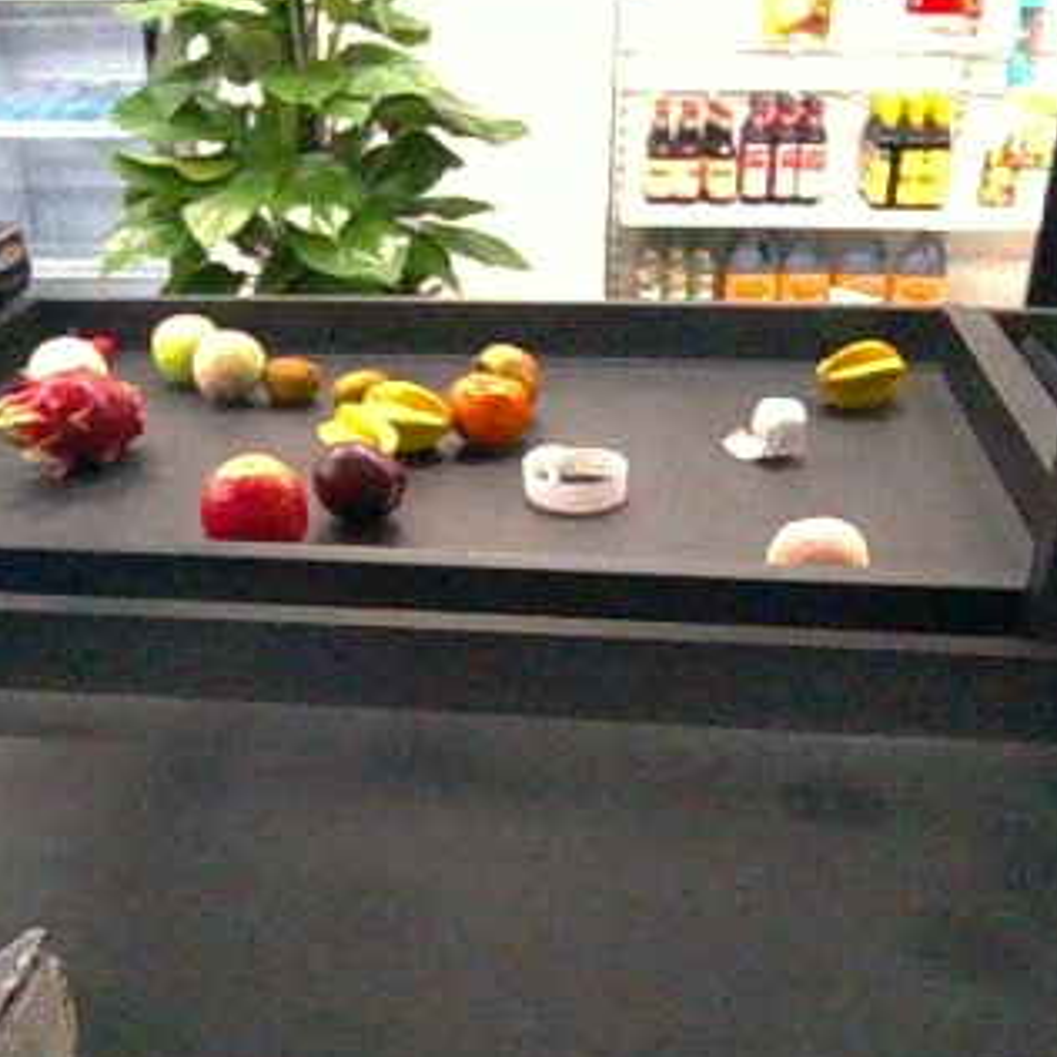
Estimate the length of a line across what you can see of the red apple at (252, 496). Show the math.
Real span: about 8.8 cm
Endpoints: (202, 496), (306, 496)
Span in pixels = 306 - 202 = 104 px
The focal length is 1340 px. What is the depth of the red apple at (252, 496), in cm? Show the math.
Depth = focal length * real span / span in pixels = 1340 * 8.8 / 104 = 113.4 cm
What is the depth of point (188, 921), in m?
0.764
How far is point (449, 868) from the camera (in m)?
0.804
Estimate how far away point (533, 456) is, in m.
1.297
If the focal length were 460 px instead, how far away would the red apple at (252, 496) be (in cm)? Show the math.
Depth = focal length * real span / span in pixels = 460 * 8.8 / 104 = 38.9 cm
